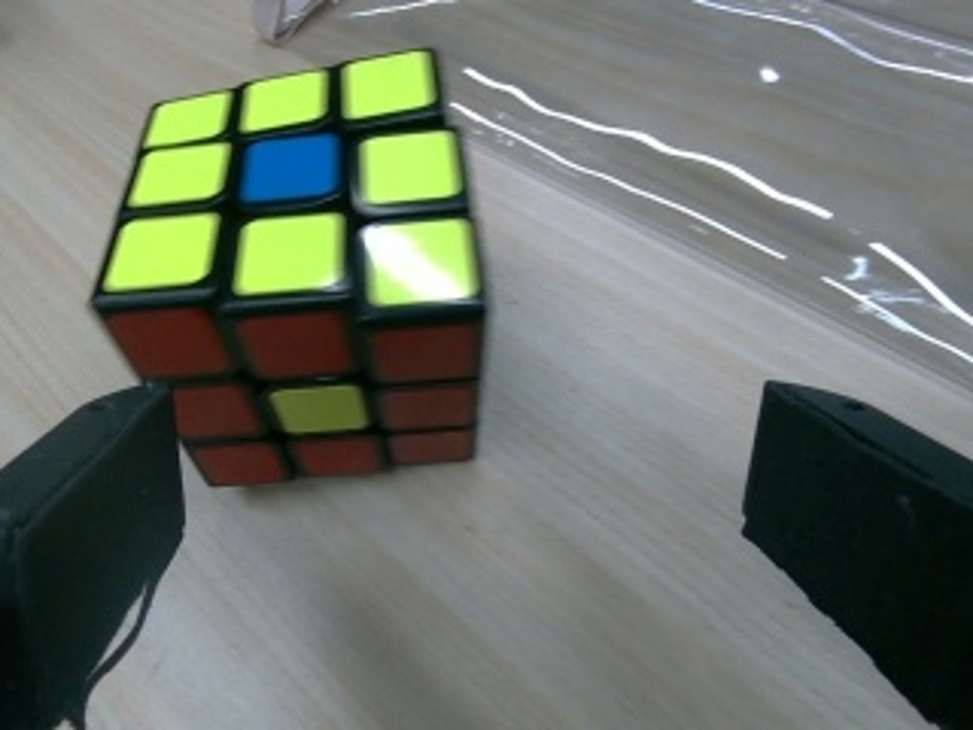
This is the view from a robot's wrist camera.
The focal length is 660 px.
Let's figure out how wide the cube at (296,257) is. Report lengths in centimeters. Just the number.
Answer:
5.6
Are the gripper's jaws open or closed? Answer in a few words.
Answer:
Open, holding nothing
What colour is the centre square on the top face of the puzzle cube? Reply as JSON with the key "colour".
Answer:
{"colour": "blue"}
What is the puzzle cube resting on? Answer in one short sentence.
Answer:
The puzzle cube is resting on a light wood-grain surface.
